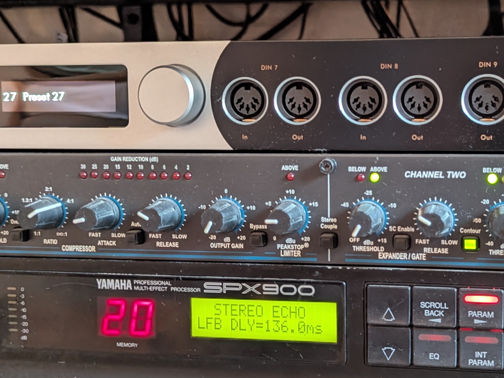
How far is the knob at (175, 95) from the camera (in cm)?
32.5
